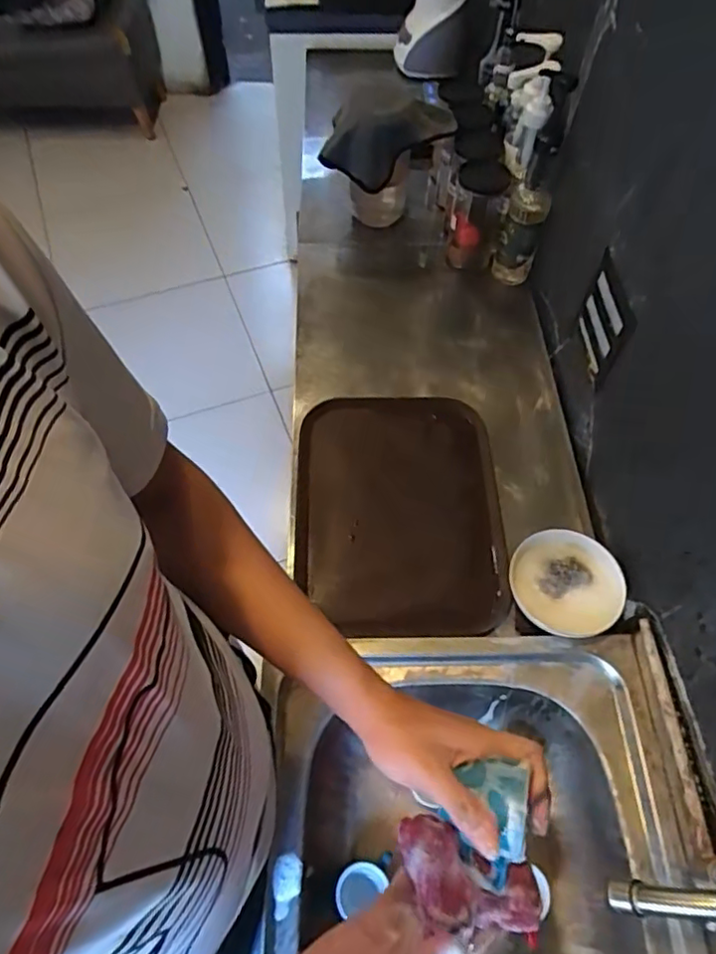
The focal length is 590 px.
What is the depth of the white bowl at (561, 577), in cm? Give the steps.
Edge pixels: (509, 585), (626, 585)
Real size ≈ 16.3 cm
Size in pixels = 626 - 509 = 117 px
Depth = focal length · real size / size in pixels = 590 · 16.3 / 117 = 82.2 cm
